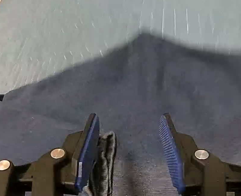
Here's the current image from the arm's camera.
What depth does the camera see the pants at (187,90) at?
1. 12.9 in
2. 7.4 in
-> 2
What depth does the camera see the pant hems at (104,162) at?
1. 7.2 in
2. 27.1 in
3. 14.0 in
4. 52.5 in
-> 1
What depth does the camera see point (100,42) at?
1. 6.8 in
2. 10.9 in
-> 2
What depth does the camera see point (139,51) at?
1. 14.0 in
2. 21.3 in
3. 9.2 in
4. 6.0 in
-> 3
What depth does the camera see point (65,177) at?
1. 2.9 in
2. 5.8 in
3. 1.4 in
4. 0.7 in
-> 1
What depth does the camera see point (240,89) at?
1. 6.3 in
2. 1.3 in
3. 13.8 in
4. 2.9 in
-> 1
